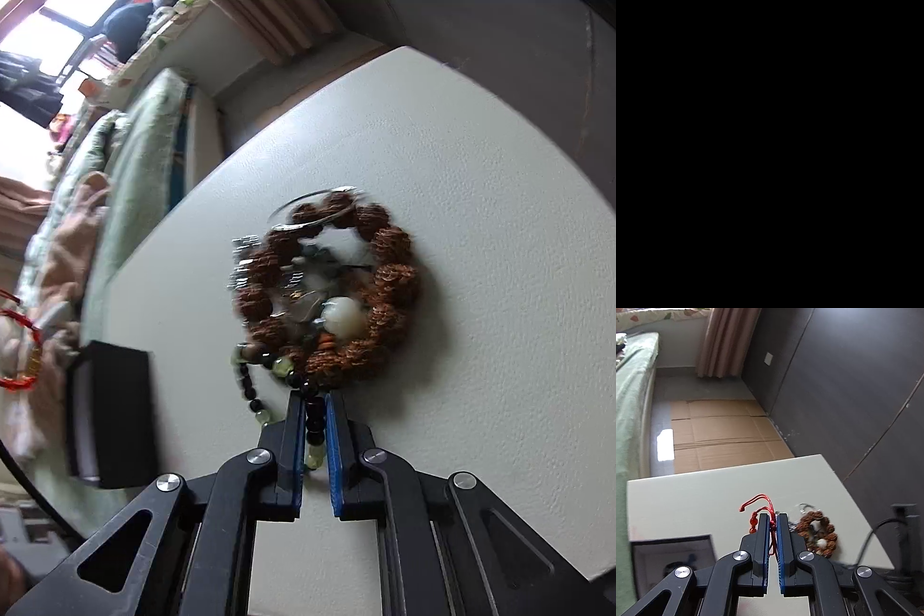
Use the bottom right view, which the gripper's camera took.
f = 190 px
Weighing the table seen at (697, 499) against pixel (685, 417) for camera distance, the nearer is the table seen at (697, 499).
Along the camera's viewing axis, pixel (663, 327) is 103.9 centimetres out.
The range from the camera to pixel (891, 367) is 54.7 centimetres.
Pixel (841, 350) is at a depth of 73.2 centimetres.
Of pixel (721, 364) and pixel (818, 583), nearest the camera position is pixel (818, 583).
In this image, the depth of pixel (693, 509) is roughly 27.9 centimetres.
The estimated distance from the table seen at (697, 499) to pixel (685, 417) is 99.2 centimetres.
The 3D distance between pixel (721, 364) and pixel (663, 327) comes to 64.4 centimetres.
